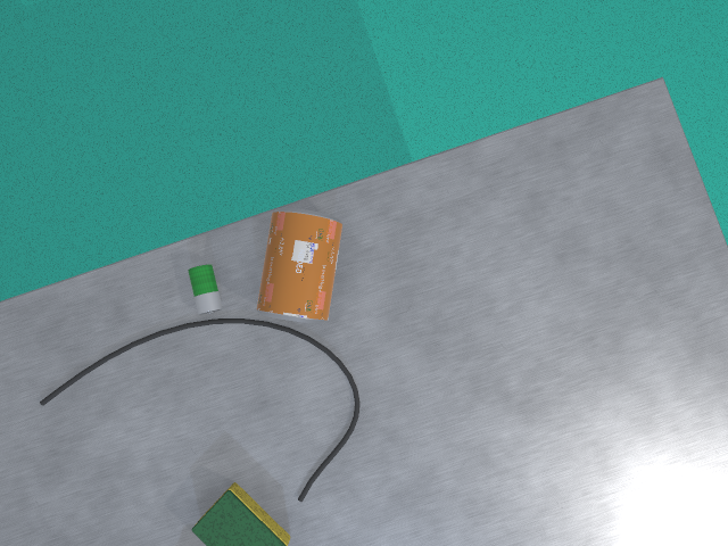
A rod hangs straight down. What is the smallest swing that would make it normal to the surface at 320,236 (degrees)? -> 32°
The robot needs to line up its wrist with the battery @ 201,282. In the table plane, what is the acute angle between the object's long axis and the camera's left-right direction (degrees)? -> 76°
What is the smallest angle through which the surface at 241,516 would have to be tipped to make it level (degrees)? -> 0°
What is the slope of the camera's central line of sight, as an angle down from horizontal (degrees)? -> 86°
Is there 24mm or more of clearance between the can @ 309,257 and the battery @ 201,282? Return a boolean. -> true
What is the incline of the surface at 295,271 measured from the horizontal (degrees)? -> 2°
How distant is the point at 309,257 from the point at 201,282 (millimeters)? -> 130mm
